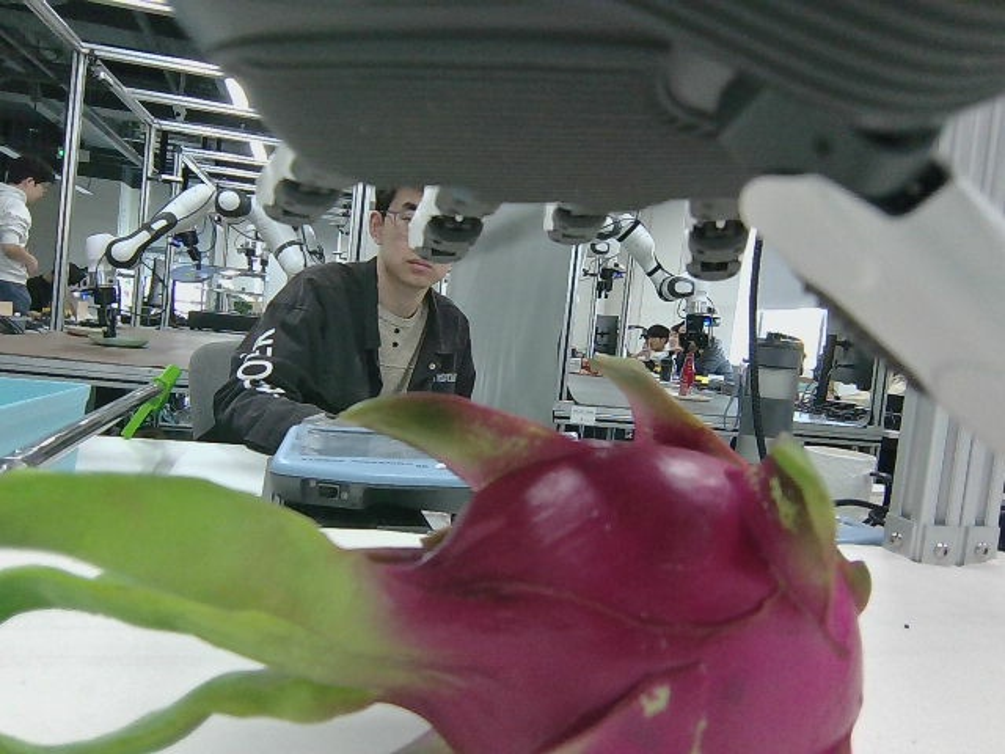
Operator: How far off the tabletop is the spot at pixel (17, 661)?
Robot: It's 0.0 centimetres up.
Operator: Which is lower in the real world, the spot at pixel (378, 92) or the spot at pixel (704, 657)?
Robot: It's the spot at pixel (704, 657).
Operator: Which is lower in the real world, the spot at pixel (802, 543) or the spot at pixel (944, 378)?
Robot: It's the spot at pixel (802, 543).
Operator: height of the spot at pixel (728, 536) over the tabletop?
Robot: It's 9.4 centimetres up.
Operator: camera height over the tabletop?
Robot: The camera is at 12.8 centimetres.
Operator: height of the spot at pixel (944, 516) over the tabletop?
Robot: It's 3.0 centimetres up.
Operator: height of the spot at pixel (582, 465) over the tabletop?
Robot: Its height is 10.1 centimetres.
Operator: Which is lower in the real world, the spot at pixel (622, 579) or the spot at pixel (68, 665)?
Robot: The spot at pixel (68, 665) is lower.
